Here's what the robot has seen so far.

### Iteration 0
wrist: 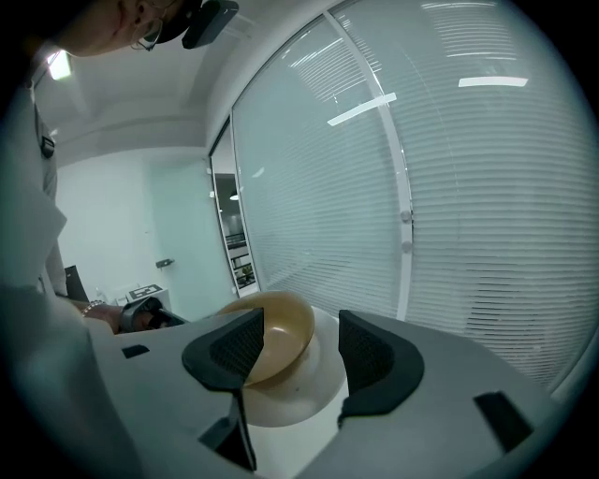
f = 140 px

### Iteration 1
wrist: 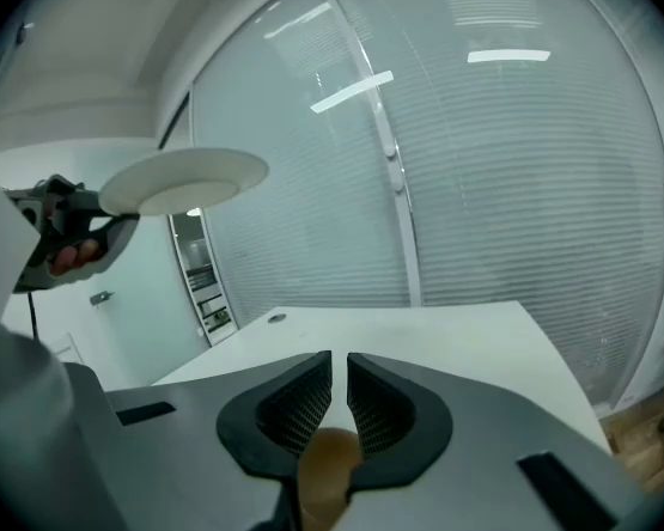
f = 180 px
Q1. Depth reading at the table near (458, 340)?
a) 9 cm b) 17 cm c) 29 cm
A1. c) 29 cm

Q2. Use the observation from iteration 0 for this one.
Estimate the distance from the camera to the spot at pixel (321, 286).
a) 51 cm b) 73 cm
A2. b) 73 cm

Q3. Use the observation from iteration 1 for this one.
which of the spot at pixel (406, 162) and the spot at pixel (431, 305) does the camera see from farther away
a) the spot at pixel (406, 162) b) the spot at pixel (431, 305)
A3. b) the spot at pixel (431, 305)

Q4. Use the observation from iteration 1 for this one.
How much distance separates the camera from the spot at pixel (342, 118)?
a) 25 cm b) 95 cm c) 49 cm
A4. c) 49 cm

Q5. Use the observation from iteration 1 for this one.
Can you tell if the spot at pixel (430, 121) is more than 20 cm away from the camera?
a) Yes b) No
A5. a) Yes

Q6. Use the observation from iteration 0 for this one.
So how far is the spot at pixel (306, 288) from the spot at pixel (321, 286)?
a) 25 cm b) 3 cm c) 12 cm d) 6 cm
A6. c) 12 cm

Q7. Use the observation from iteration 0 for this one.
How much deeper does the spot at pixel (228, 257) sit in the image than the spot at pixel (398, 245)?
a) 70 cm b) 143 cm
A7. b) 143 cm

